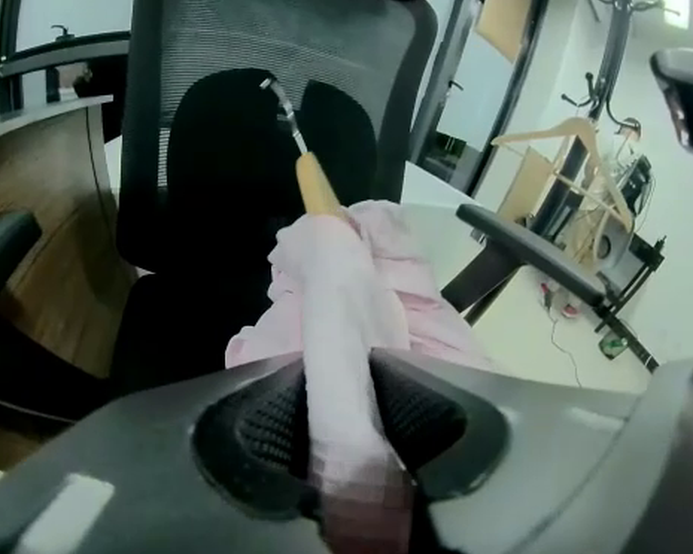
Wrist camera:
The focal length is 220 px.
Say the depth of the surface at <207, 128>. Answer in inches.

approx. 9.1 inches

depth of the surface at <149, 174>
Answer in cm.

approx. 23.3 centimetres

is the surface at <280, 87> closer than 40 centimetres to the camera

yep

